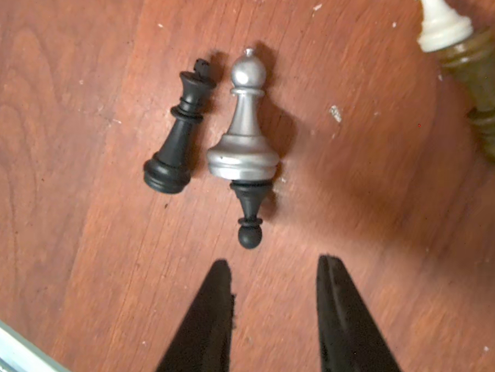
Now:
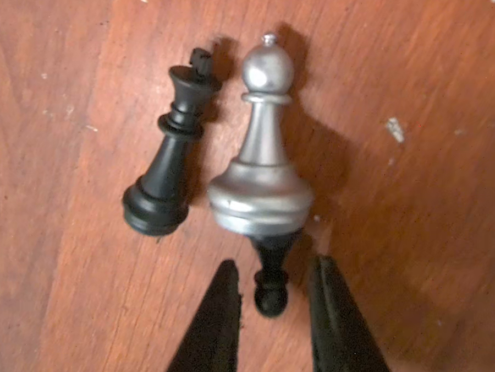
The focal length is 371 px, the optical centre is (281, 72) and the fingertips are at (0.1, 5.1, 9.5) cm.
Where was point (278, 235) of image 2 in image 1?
[255, 182]
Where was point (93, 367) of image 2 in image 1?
[109, 318]
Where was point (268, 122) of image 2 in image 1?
[248, 107]
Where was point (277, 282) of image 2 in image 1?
[254, 222]
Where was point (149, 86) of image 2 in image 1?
[162, 88]
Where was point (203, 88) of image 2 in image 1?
[204, 85]
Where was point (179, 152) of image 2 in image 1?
[185, 131]
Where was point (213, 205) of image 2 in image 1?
[210, 163]
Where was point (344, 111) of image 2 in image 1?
[301, 101]
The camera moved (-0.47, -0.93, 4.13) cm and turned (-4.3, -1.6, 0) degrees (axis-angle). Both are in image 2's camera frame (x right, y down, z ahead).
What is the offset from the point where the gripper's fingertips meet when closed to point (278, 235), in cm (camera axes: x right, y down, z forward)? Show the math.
In image 1: (255, 182)
Lens distortion: small
With the camera's turn undone = (255, 182) rotated by (4.3, 1.6, 0) degrees = (266, 152)
Disparity in y = 152 - 235 = -83 px
Pixels from centre = 152 - 72 = 80 px
Depth = (focal length × move down - pixels from centre × move ahead) / disparity = (371 × (-0.93) - 80 × 4.13) / (-83) = (-345.03 - 330.4) / (-83) = -675.43 / (-83) = 8.1 cm
Right of the camera ≈ -0.1 cm
Down from the camera ≈ 3.3 cm
Offset = (right, down, depth) - fingertips = (-0.1, 3.3, 8.1) - (0.1, 5.1, 9.5) = (-0.2, -1.8, -1.4) cm
Is that point where the fingertips would close? no
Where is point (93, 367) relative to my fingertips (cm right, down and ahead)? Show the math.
In image 1: (109, 318)
Lens distortion: small
With the camera's turn undone = (109, 318) rotated by (4.3, 1.6, 0) degrees = (129, 277)
Disparity in y = 277 - 367 = -90 px
Pixels from centre = 277 - 72 = 205 px
Depth = (focal length × move down - pixels from centre × move ahead) / disparity = (371 × (-0.93) - 205 × 4.13) / (-90) = (-345.03 - 846.65) / (-90) = -1191.68 / (-90) = 13.2 cm
Right of the camera ≈ -6.7 cm
Down from the camera ≈ 9.8 cm
Offset = (right, down, depth) - fingertips = (-6.7, 9.8, 13.2) - (0.1, 5.1, 9.5) = (-6.8, 4.7, 3.7) cm
Is that point where the fingertips would close? no
